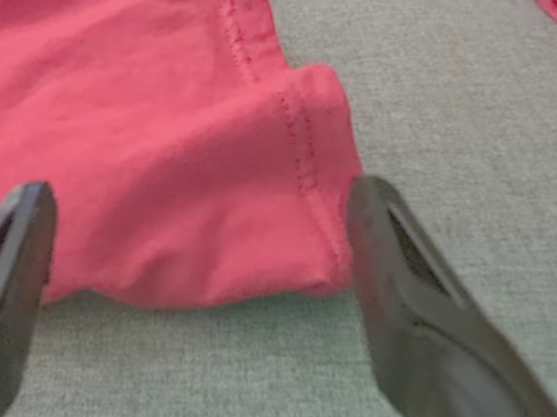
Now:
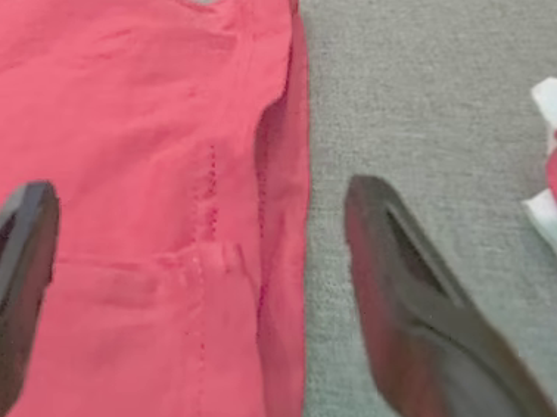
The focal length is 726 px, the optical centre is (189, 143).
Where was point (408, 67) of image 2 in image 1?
out of view
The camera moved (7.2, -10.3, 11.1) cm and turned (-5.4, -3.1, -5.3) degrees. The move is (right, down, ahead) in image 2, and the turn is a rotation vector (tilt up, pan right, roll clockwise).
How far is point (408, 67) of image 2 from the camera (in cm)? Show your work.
Match in image 1: out of view, so can't triangulate
Depth by eye ≈ 22.4 cm
